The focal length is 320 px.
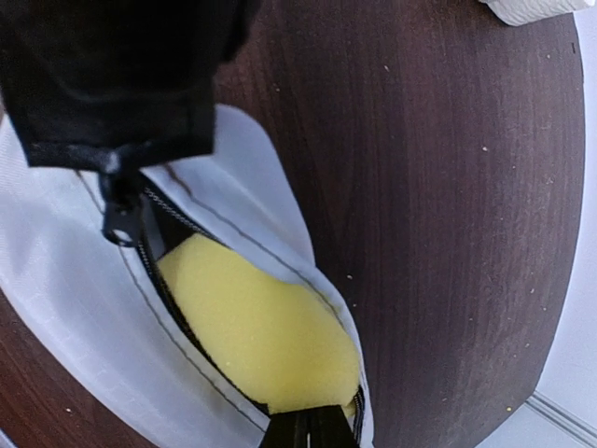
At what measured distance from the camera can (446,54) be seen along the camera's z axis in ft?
0.611

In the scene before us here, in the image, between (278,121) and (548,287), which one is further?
(548,287)

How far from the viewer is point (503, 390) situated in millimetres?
369

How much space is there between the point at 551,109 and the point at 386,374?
325mm

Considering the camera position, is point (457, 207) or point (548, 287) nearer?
point (457, 207)

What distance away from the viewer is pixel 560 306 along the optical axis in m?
0.393

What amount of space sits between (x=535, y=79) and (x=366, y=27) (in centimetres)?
21.6

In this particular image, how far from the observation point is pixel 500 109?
221mm

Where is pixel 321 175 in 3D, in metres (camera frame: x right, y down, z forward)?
(0.010, -0.025, 0.170)

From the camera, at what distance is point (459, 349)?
27.1 cm

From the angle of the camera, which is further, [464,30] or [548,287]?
[548,287]

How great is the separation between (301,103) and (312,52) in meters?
0.029

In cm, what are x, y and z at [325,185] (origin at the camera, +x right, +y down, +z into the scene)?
(1.2, -2.0, 17.3)

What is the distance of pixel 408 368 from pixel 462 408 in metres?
0.176

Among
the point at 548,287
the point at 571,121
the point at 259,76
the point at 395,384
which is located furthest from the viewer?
the point at 548,287

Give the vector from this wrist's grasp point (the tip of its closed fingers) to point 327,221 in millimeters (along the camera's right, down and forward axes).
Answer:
(12, -55, 86)

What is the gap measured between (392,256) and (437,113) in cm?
10.2

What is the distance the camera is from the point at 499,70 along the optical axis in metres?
0.212

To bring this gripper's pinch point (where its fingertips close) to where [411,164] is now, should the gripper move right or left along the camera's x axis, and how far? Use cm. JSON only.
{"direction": "right", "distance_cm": 6.8}

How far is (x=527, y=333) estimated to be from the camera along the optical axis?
1.136 ft

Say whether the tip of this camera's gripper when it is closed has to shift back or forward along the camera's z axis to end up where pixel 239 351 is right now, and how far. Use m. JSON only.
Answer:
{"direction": "back", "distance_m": 0.020}

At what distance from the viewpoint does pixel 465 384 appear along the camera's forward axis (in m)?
0.300

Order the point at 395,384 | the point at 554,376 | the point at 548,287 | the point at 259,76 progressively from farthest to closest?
the point at 554,376 > the point at 548,287 > the point at 395,384 > the point at 259,76

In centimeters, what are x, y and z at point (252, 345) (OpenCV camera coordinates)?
(-1.2, 3.0, 7.3)

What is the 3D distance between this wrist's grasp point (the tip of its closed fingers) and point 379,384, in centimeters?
17.3

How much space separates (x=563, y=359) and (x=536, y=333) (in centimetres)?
19.5

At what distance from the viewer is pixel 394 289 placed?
0.212 metres
